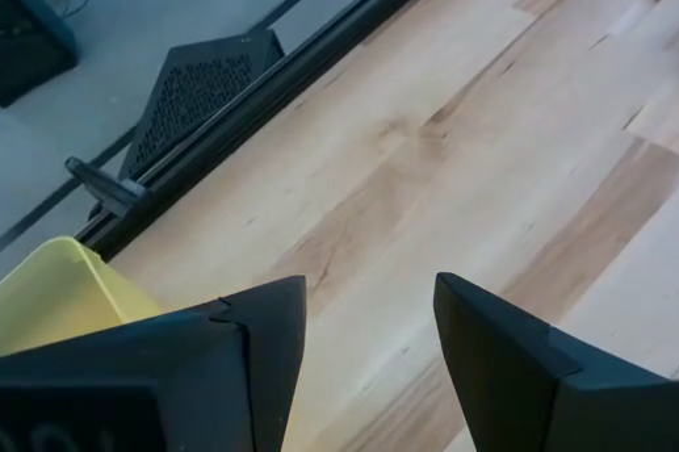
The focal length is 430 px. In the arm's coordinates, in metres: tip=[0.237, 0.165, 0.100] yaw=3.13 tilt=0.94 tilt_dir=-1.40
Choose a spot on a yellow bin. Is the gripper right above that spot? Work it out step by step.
Yellow bin: at (65, 298)
Spot straight below the gripper: (410, 384)
Error right in the picture ≈ -0.198 m
Error up in the picture ≈ 0.055 m
Picture right, in the arm's axes = (cos(yaw), sin(yaw)) = (cos(3.13), sin(3.13)) = (-1.000, 0.012)
Picture up, in the arm's axes = (-sin(yaw), cos(yaw)) = (-0.012, -1.000)
Move = error right * picture right + error up * picture up = -0.198 * (-1.000, 0.012) + 0.055 * (-0.012, -1.000) = (0.197, -0.057) m
New position = tip + move = (0.237, 0.165) + (0.197, -0.057) = (0.434, 0.108) m
Length of the move = sqrt(0.197^2 + (-0.057)^2) = 0.205 m
Lined up (within 0.02 m)? 0.205 >= 0.02, so no
